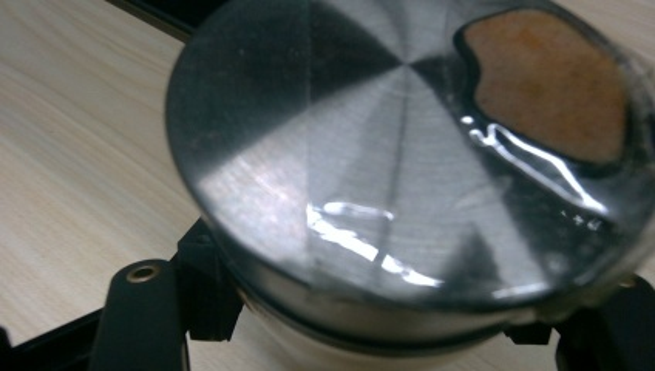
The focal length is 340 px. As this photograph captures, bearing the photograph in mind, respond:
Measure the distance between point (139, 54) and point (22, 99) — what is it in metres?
0.089

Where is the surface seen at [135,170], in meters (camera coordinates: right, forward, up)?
(-0.129, 0.226, 0.010)

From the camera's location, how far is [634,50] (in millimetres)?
273

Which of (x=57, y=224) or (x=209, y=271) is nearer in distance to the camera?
(x=209, y=271)

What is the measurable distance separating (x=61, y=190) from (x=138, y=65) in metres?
0.113

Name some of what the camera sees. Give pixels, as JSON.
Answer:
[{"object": "brushed-metal lid", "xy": [386, 178]}]

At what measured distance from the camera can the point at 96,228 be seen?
208 millimetres

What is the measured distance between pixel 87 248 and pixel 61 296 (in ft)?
0.094

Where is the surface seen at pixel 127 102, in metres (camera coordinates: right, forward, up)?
(-0.150, 0.251, 0.062)

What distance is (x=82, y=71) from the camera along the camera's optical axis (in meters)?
0.263

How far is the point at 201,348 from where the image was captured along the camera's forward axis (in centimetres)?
17.9

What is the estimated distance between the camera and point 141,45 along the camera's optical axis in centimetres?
27.6

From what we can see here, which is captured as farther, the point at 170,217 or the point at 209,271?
the point at 170,217

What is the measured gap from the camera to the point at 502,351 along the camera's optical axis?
0.178 meters

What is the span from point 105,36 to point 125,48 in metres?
0.024

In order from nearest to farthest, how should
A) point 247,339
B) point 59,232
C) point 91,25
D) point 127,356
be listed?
point 127,356, point 247,339, point 59,232, point 91,25

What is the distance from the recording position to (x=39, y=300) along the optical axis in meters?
0.189

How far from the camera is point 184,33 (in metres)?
0.272
